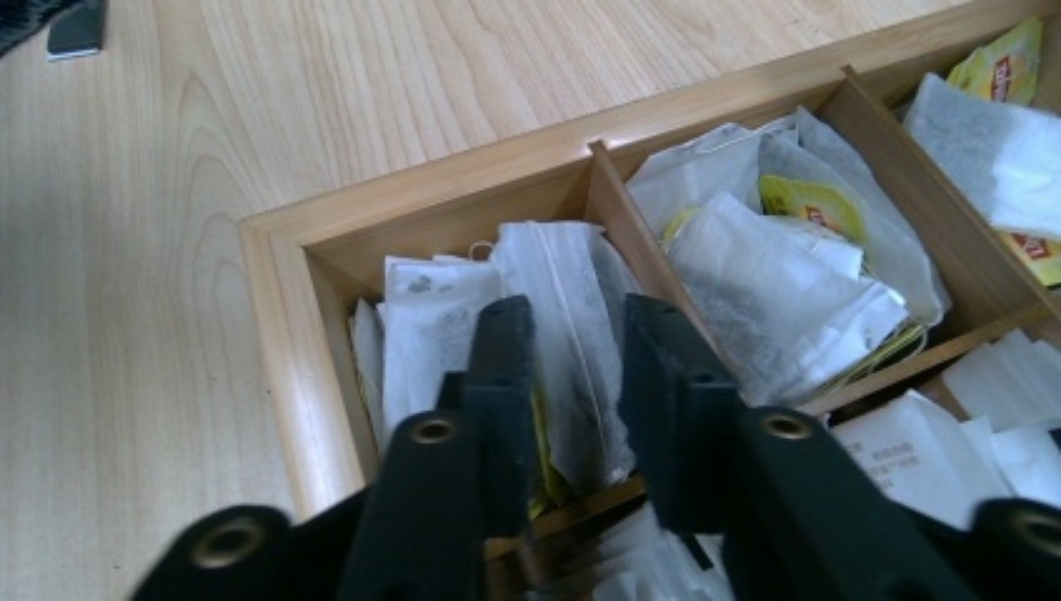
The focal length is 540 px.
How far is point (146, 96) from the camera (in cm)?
22.5
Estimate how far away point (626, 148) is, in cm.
12.3
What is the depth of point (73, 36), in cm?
23.7
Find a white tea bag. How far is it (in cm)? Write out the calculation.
Pixel: (797, 319)
Opposite edges: (693, 217), (845, 370)
Span in the image = √((845 − 693)² + (370 − 217)²) = 216 px
Actual span ≈ 4.8 cm
Depth = focal length × actual span / span in the image = 540 × 4.8 / 216 = 12.0 cm
